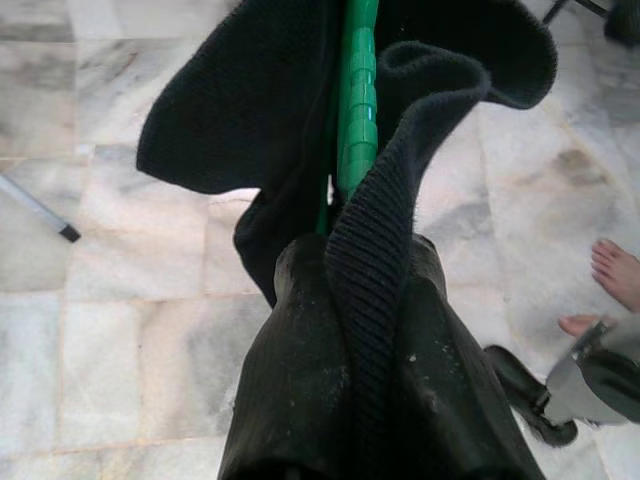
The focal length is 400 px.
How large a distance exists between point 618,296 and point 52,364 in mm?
1066

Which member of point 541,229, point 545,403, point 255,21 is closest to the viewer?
point 255,21

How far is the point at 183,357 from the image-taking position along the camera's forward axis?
72.8 cm

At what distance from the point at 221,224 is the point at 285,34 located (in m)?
0.754

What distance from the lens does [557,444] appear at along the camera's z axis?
2.224ft

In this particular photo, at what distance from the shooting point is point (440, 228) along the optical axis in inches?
32.63

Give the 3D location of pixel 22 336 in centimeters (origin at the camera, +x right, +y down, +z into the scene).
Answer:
(-55.7, 17.0, 73.8)

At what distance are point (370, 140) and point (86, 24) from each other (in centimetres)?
122.3

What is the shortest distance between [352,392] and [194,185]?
8.1 centimetres

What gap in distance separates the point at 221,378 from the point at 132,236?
0.339 m

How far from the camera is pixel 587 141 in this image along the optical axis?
0.911 metres

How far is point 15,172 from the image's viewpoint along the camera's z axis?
0.861 metres

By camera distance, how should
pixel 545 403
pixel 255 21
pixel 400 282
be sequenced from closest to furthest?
pixel 400 282, pixel 255 21, pixel 545 403

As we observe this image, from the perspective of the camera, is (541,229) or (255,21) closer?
(255,21)

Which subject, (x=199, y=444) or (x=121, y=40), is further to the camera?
(x=121, y=40)

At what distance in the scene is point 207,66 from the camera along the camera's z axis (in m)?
0.087

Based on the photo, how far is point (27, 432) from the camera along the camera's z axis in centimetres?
68.3

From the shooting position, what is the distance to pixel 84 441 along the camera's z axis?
2.226ft

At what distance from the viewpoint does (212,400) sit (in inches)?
27.66

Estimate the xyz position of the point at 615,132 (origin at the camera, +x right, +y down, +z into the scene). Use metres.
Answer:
(0.671, -0.257, 0.921)

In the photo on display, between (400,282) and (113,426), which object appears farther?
(113,426)

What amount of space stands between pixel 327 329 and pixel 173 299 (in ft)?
2.520

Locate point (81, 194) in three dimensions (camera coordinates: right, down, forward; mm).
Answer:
(-511, -105, 843)
